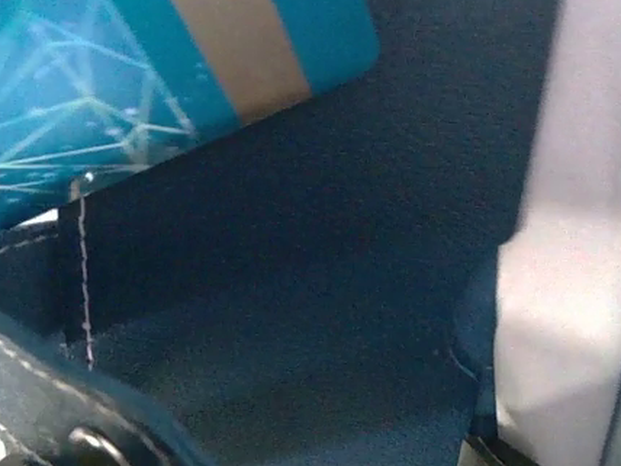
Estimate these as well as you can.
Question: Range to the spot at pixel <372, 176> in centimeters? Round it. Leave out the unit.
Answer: 9

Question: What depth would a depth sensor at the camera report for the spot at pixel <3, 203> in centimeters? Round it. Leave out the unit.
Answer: 7

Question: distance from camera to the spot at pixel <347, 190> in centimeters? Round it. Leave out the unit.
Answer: 9

